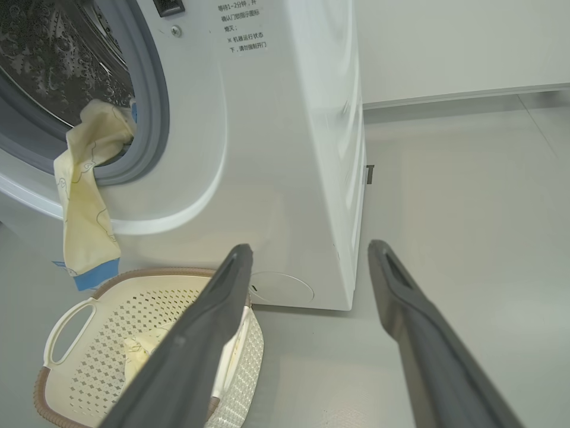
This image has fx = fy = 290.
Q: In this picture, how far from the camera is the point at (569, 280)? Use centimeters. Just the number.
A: 44.1
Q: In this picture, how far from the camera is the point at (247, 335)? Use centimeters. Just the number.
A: 40.4
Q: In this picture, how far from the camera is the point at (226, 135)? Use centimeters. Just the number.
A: 27.9
